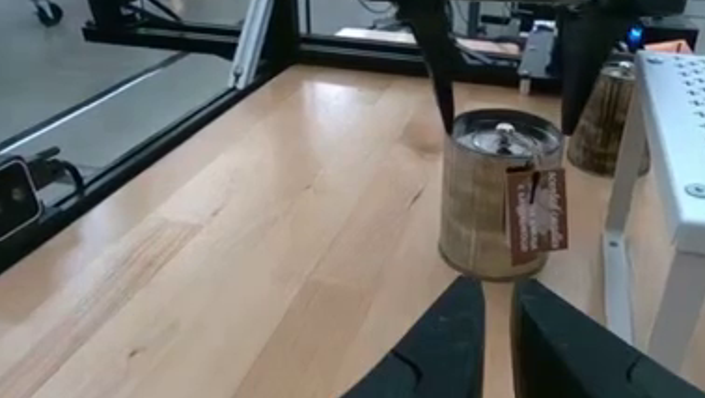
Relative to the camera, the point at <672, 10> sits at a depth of 32.1 centimeters.
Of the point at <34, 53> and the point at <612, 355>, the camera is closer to the point at <612, 355>.
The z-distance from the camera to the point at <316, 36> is 79.6 centimeters.
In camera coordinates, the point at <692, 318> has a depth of 21.1 centimeters.
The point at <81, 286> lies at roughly 40.1 centimeters from the camera.
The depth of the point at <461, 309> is 8.8 centimeters.
